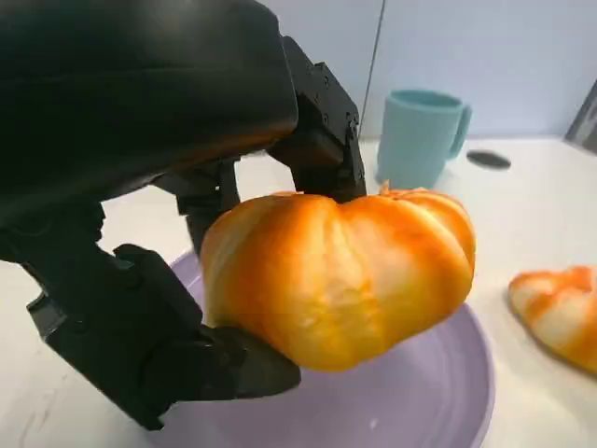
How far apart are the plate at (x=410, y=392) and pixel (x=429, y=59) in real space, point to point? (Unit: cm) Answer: About 40.0 centimeters
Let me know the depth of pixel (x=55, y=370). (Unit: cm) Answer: About 20.8 centimeters
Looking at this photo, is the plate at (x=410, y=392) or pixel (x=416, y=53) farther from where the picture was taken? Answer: Pixel (x=416, y=53)
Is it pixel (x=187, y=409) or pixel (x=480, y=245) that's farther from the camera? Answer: Pixel (x=480, y=245)
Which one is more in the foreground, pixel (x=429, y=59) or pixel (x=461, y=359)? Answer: Pixel (x=461, y=359)
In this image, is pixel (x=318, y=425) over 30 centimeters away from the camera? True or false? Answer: False
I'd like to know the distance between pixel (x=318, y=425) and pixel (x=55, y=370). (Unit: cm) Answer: About 15.2 centimeters
